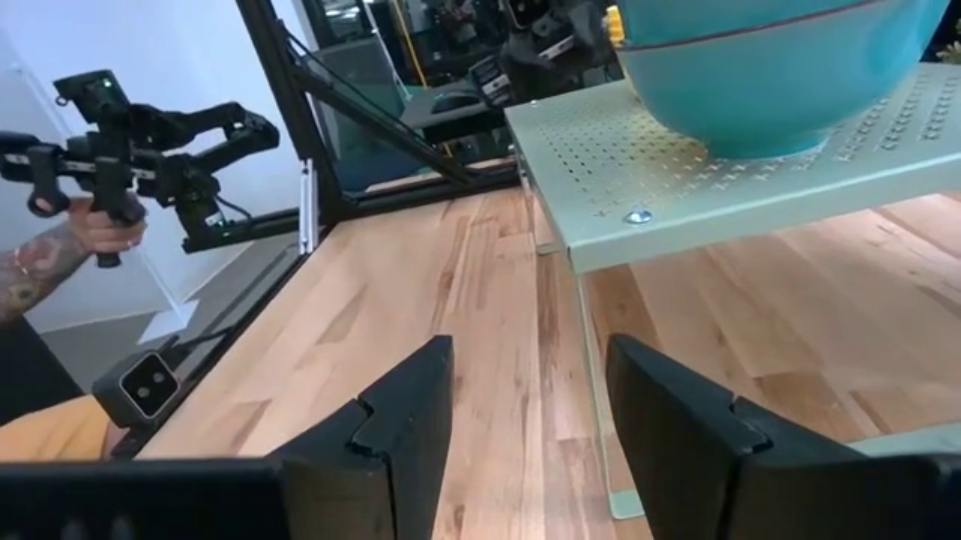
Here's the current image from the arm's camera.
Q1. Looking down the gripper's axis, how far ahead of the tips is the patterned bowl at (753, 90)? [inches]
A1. Roughly 3 in

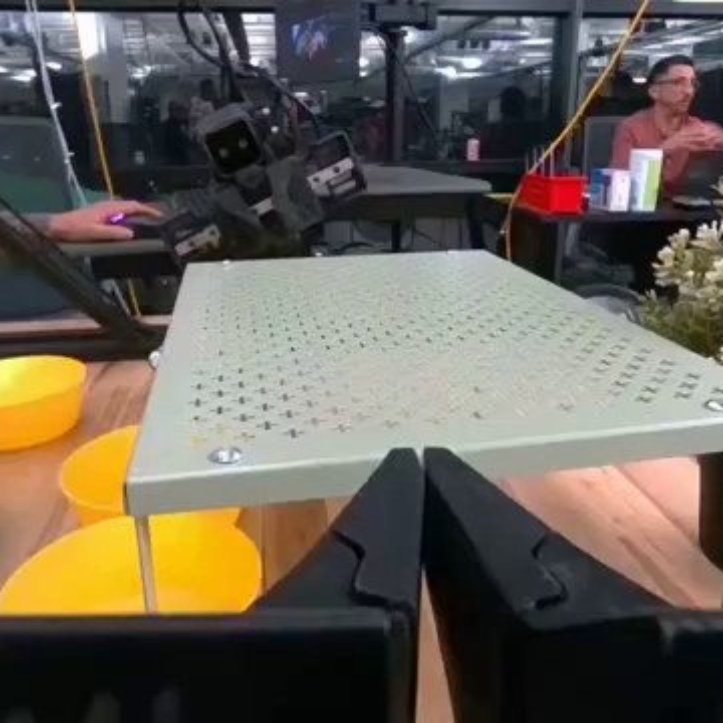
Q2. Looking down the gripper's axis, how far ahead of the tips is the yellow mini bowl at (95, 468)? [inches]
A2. Roughly 11 in

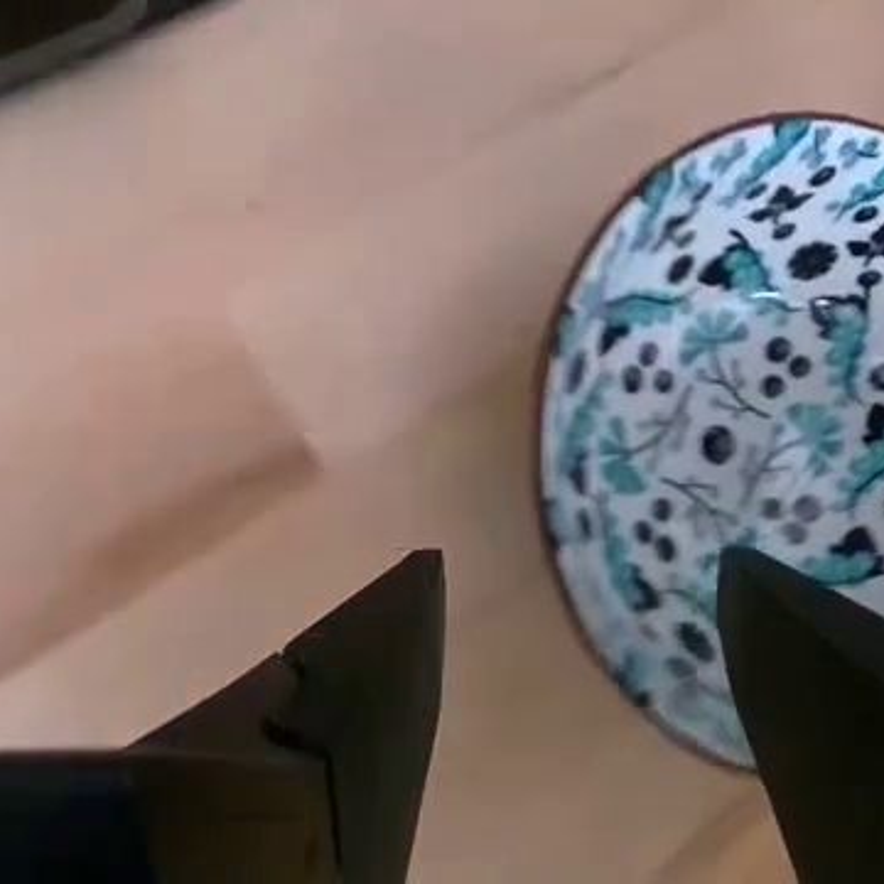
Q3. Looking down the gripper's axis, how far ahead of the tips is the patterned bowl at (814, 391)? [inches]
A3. Roughly 3 in

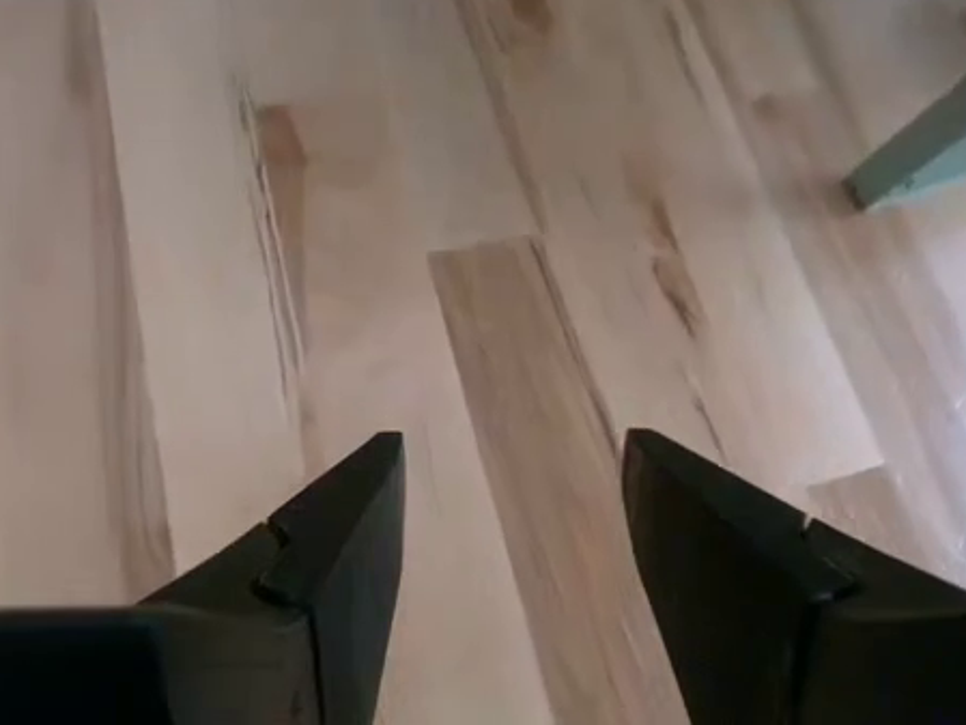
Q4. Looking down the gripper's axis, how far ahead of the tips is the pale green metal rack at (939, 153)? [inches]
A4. Roughly 5 in

